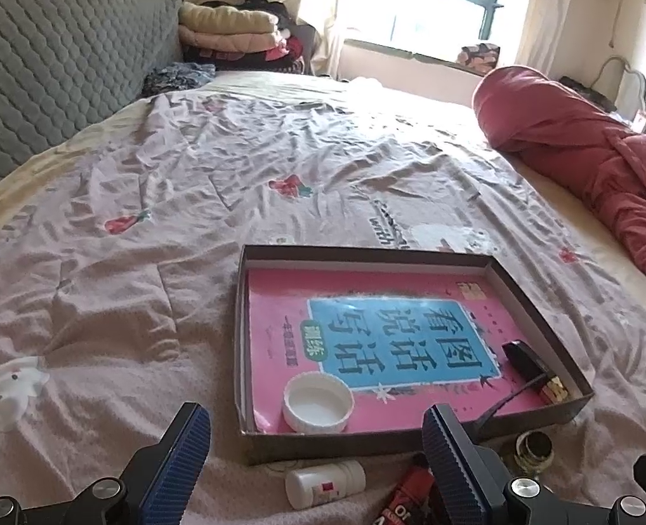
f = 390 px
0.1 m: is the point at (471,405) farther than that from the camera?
yes

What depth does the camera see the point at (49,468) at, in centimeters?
18.2

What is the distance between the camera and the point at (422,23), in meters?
3.111

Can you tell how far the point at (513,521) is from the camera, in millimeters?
61

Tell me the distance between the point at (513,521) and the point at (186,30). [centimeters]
206.3

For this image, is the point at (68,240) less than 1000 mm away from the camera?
yes

